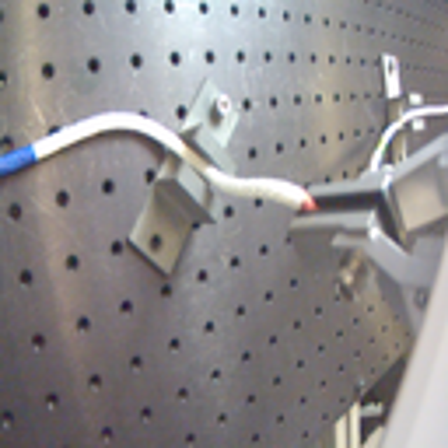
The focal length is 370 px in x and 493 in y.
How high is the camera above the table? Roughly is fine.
19 cm
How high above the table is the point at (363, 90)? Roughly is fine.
0 cm
